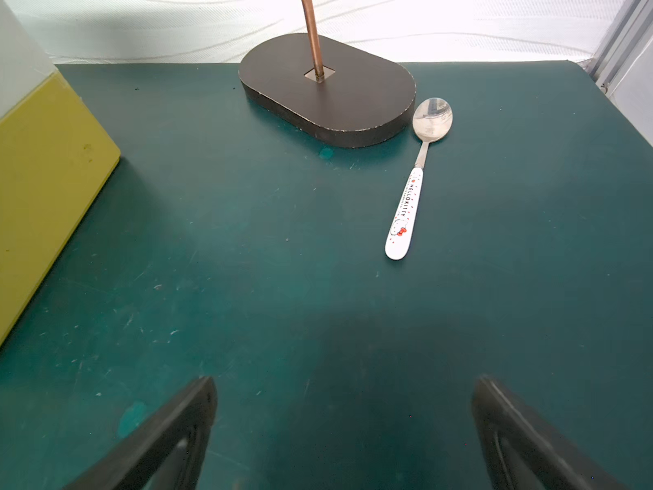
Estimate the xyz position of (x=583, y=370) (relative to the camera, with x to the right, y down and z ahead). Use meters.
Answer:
(0.143, 0.065, 0.149)

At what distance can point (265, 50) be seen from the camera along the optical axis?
339 millimetres

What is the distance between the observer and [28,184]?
180 millimetres

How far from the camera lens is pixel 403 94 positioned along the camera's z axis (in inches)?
10.65

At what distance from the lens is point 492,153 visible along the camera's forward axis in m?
0.250

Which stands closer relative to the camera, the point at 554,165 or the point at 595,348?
the point at 595,348

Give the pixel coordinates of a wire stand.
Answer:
(327,90)

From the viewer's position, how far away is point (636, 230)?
197 mm

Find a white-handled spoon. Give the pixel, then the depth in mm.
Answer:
(408, 203), 212 mm

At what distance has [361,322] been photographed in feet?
0.559

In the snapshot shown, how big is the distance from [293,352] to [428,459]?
84 millimetres

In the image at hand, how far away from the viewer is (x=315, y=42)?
271 millimetres

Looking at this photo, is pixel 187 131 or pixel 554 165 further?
pixel 187 131

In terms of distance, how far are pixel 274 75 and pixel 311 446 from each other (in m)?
0.321

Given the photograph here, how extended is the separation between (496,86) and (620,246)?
214 millimetres

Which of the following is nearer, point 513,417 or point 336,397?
point 513,417

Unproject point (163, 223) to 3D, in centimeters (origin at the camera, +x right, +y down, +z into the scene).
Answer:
(-13.0, -1.6, 22.3)

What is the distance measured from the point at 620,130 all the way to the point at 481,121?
0.437ft

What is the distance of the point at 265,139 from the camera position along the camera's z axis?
0.279 m
